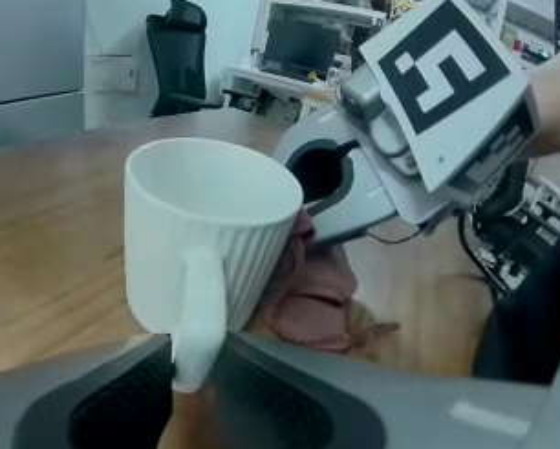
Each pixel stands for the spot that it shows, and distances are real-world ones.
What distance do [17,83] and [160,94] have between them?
78.6 cm

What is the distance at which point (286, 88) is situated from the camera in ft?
6.76

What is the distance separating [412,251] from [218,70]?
216.2 centimetres

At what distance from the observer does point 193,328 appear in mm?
96

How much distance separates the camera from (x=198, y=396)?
0.13m

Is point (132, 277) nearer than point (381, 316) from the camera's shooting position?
Yes

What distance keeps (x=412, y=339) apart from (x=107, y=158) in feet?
1.24

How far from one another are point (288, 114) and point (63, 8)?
7.480 ft

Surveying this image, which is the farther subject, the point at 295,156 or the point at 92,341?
the point at 295,156

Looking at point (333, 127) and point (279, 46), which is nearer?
point (333, 127)

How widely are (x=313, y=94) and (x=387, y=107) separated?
1506mm

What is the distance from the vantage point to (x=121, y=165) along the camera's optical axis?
0.974 ft

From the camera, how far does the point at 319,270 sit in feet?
0.70

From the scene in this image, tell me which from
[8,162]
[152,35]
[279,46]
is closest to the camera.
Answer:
[8,162]

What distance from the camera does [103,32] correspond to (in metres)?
0.95

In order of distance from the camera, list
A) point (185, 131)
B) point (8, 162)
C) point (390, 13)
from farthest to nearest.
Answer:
1. point (390, 13)
2. point (185, 131)
3. point (8, 162)

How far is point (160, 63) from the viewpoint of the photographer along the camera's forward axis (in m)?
1.18

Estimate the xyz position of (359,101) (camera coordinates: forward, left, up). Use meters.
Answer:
(0.153, -0.048, 0.067)

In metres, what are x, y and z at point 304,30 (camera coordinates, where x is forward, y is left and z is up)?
(2.157, -0.314, 1.656)

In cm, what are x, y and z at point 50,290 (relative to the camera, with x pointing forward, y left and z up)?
(13.9, 14.6, -4.9)

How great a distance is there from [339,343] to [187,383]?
112mm

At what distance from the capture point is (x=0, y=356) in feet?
0.31

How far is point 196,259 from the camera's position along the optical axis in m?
0.12
